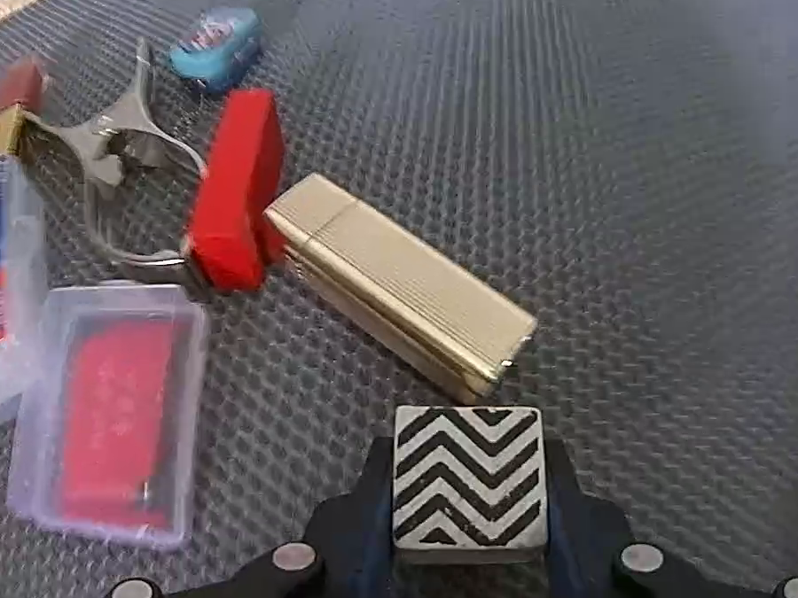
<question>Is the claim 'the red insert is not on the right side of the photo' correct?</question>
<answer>yes</answer>
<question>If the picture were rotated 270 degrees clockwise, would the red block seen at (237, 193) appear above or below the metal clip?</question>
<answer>above</answer>
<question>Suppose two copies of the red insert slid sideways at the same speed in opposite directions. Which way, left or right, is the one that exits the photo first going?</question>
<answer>left</answer>
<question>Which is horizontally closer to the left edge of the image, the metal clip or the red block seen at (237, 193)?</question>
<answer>the metal clip</answer>
